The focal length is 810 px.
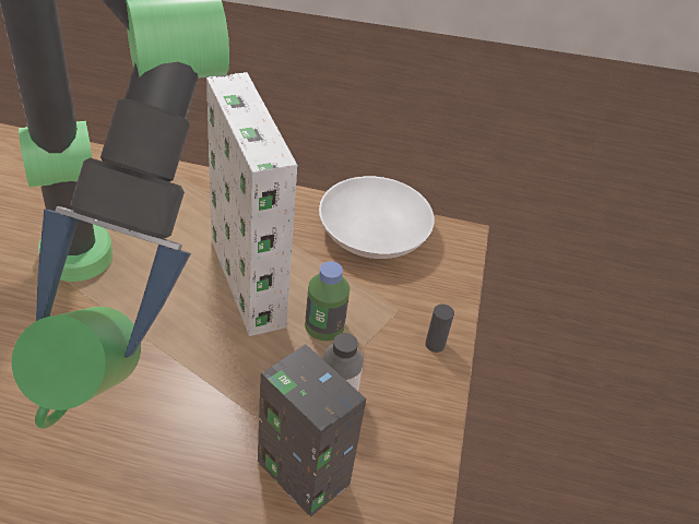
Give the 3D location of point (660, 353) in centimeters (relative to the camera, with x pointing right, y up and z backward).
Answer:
(87.9, -25.8, -230.2)

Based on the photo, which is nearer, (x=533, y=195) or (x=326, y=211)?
(x=326, y=211)

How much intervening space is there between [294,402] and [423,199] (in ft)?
1.80

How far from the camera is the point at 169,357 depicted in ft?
3.56

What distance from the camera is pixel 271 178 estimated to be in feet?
3.07

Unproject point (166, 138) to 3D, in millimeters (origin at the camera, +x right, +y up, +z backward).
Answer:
(-166, 113, -739)

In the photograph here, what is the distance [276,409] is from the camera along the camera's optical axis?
87.3 cm

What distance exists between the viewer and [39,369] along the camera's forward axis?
71.1 cm

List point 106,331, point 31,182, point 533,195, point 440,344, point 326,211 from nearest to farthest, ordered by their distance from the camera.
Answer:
point 106,331, point 31,182, point 440,344, point 326,211, point 533,195

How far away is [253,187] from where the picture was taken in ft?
3.06

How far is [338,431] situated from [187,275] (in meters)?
0.44

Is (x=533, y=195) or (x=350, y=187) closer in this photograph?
(x=350, y=187)

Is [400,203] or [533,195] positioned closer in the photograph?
[400,203]

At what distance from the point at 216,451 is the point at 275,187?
33.0 cm

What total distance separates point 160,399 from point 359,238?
412 millimetres

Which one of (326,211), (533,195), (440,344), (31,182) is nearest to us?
(31,182)

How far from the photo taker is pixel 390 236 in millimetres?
1289

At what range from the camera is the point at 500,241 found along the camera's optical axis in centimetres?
256.8

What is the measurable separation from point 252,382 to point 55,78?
448 mm

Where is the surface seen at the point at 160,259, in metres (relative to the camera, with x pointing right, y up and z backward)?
(-0.175, 0.003, -0.753)

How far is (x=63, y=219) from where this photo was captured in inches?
29.67

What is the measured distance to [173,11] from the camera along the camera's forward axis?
727 millimetres

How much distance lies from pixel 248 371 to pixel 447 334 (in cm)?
27.4
